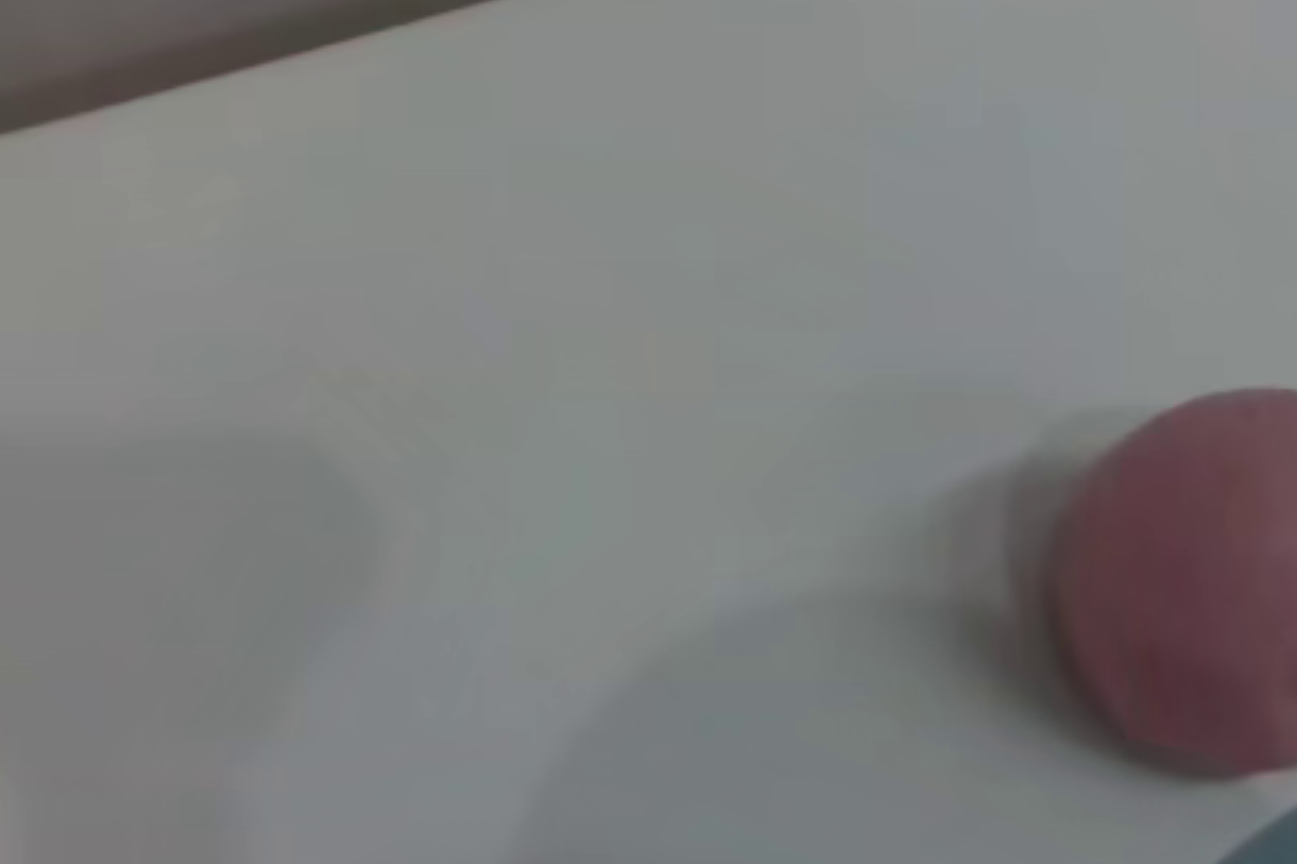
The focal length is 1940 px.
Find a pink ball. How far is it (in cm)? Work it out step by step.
Pixel: (1250, 562)
Opposite edges: (1253, 390), (1253, 769)
Size in pixels = 769 - 390 = 379 px
Actual size ~ 6.2 cm
Distance = focal length * actual size / size in pixels = 1940 * 6.2 / 379 = 31.7 cm
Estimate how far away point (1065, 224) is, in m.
0.382
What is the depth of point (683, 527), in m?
0.338
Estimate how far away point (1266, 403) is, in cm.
31.9
